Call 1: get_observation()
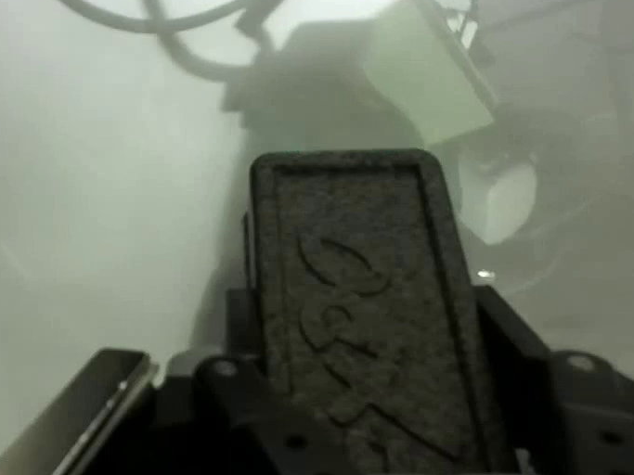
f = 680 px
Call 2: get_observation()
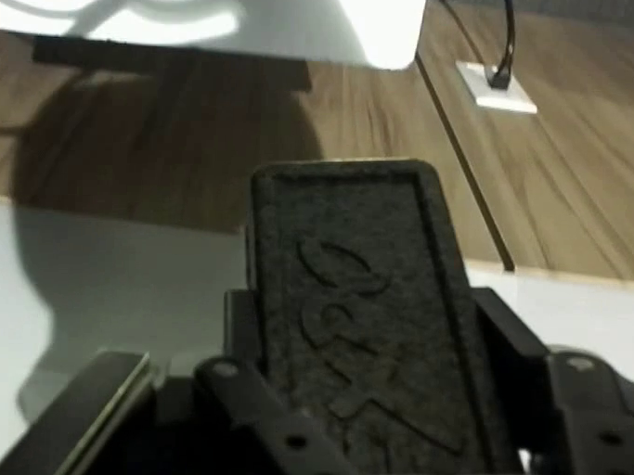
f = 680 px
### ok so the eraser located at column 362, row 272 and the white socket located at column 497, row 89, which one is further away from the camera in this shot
white socket

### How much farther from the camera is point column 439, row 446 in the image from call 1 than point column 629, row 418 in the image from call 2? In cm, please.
2.9

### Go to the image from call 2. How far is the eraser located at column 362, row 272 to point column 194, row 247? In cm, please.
43.6

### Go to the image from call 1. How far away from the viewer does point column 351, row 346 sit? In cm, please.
14.6

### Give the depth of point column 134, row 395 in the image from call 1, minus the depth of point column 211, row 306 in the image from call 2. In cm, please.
-41.4

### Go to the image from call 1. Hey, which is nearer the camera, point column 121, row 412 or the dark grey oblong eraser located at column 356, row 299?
point column 121, row 412

